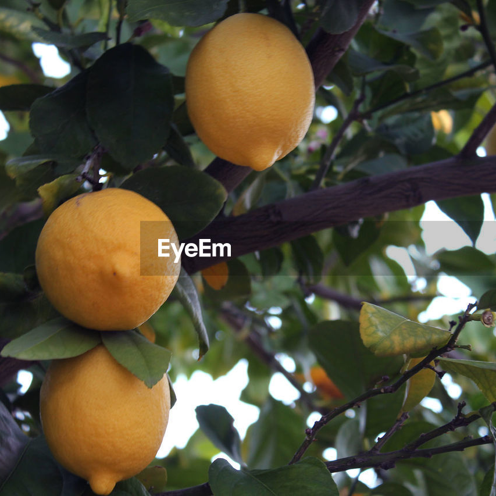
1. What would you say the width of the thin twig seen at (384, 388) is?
4 mm.
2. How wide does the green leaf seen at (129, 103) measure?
49 mm.
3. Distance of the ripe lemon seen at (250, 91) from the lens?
457 mm.
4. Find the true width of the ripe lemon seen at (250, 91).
67 mm.
